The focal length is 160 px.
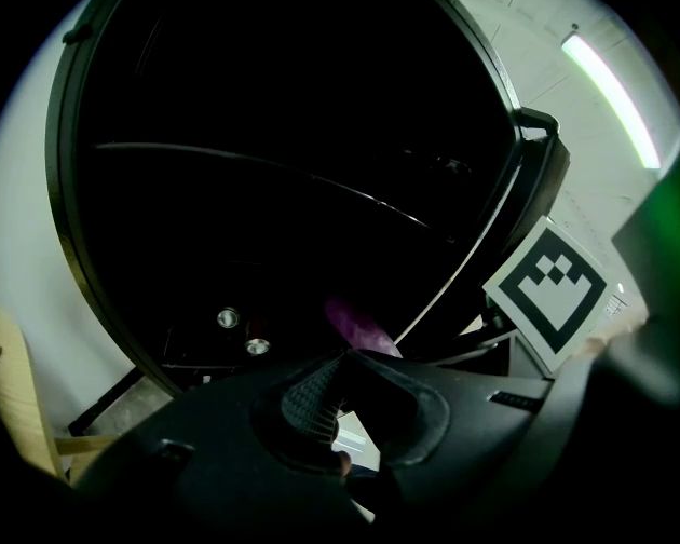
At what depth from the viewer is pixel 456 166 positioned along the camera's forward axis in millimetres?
143

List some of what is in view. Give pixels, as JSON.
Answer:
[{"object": "eggplant", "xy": [361, 329]}]

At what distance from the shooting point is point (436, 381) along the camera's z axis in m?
0.059

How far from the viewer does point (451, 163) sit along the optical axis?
14.4 cm

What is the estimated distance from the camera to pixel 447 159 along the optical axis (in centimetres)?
14.5

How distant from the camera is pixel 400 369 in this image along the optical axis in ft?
0.240
